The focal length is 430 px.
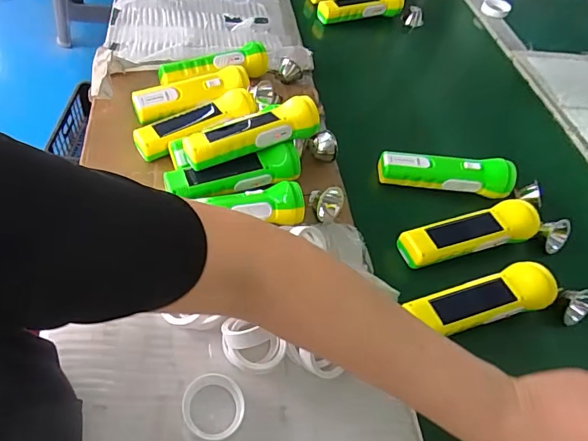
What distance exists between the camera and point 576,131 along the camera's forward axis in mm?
673

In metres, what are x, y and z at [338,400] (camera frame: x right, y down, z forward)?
(0.037, 0.163, 0.398)

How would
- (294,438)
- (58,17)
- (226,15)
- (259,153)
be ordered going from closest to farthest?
(294,438), (259,153), (226,15), (58,17)

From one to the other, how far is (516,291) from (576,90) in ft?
1.380

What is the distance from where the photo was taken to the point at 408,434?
0.395 meters

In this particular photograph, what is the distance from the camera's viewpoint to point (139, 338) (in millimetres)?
388

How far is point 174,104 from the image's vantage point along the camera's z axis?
54.7cm

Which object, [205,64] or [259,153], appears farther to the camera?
[205,64]

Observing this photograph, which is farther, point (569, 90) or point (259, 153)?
point (569, 90)

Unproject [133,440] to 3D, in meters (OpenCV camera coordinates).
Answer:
(-0.135, 0.184, 0.341)

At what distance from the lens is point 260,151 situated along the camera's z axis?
1.673ft

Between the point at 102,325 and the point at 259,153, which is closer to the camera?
the point at 102,325

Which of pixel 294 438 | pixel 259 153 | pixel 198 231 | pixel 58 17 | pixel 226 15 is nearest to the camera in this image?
pixel 198 231

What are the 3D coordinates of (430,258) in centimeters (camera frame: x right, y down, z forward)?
(14.6, 4.2, 50.2)

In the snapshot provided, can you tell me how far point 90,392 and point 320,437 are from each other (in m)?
0.203

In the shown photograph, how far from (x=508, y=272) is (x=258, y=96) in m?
0.358

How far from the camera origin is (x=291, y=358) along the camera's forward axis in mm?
399

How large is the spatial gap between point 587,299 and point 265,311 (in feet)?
1.198

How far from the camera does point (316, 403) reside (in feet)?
1.298

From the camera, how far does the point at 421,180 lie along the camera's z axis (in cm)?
56.3

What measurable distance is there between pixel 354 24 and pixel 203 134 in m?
0.459

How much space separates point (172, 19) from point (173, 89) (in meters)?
0.208

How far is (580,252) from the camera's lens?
0.767 m
